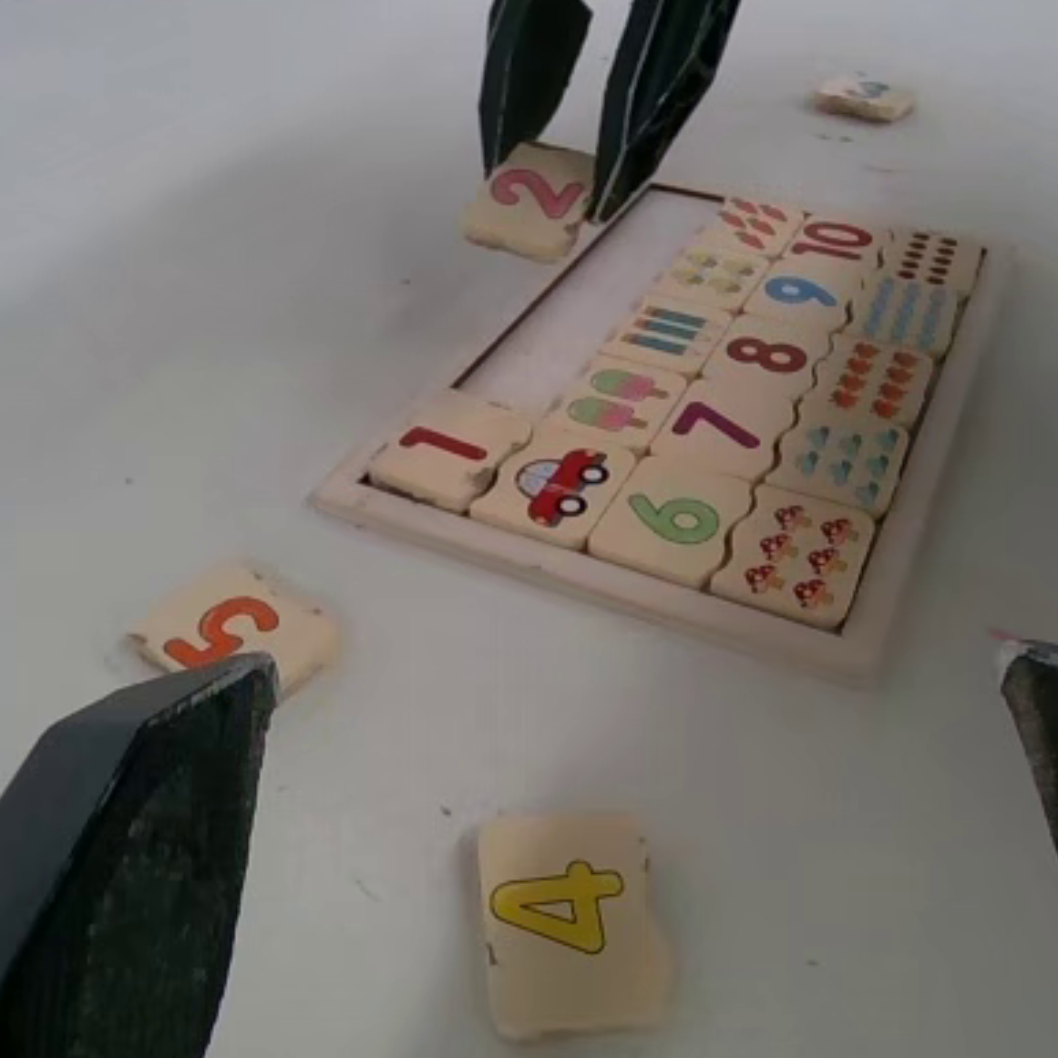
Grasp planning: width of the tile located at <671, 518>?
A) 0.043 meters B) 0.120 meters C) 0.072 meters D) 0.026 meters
D) 0.026 meters
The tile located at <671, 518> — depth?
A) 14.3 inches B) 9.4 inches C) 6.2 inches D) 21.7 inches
B) 9.4 inches
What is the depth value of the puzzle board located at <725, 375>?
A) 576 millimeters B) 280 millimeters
B) 280 millimeters
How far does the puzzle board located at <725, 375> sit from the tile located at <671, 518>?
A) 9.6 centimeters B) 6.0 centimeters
B) 6.0 centimeters
